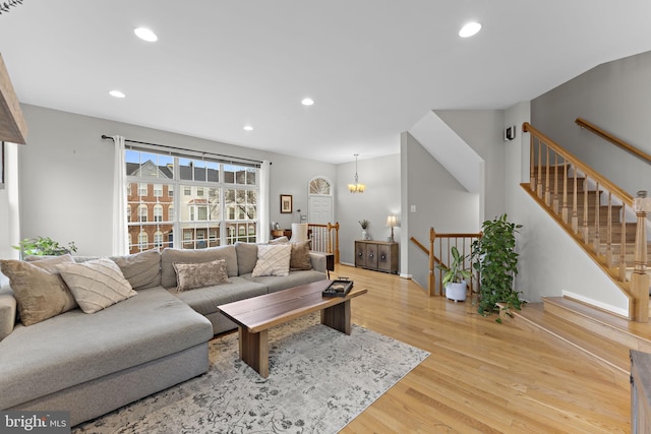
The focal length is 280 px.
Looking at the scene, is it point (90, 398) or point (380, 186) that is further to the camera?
point (380, 186)

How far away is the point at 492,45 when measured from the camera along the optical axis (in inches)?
92.4

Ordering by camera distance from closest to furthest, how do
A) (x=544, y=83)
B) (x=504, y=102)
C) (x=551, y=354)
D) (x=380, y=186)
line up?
(x=551, y=354), (x=544, y=83), (x=504, y=102), (x=380, y=186)

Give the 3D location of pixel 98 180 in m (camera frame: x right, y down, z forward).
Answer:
(-3.21, -0.52, 3.93)

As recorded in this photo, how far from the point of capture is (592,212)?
11.2ft

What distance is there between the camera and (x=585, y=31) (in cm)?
219

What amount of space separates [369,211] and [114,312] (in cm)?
534

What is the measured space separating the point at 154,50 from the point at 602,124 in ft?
17.3

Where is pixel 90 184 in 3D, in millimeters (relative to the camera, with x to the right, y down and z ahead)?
(-3277, -453, 3869)

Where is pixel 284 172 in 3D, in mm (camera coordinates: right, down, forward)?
(-930, -1011, 6277)

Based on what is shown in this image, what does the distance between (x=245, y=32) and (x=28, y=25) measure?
1.59 meters

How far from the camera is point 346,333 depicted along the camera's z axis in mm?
2723

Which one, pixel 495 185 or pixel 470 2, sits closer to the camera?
pixel 470 2

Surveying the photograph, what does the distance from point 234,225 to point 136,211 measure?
5.52 feet

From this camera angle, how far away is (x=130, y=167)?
4.30 meters

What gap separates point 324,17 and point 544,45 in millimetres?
1900

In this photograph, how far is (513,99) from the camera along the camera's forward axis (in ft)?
11.5

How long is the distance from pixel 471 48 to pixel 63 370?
3624mm

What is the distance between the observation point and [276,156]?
6.12 metres

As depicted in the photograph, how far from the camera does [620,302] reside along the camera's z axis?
8.17ft

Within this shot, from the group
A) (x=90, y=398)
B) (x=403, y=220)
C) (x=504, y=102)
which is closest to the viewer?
(x=90, y=398)

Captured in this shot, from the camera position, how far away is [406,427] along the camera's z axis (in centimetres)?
160

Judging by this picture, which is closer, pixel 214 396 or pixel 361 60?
pixel 214 396
